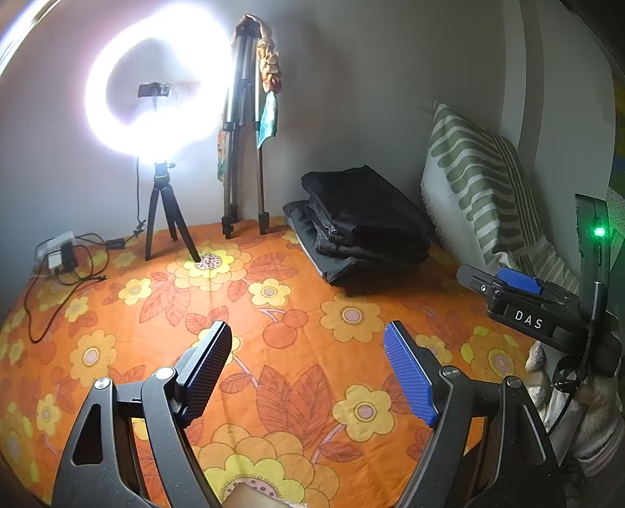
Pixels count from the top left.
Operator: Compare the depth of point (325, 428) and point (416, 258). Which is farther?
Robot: point (416, 258)
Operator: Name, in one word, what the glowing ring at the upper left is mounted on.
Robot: Tripod
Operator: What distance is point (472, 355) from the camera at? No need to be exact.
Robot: roughly 276 millimeters
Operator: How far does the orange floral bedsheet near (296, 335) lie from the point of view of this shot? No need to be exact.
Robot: roughly 300 millimeters
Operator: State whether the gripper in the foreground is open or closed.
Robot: It is open.
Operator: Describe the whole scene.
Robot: A bright ring light on a small black tripod and a folded tripod stand at the back of a surface covered with an orange floral cloth. A stack of dark folded fabric lies near a green-and-white striped pillow on the right. Gripper jaws with blue pads are in the foreground, and a gloved hand holding another black device is at the right edge.
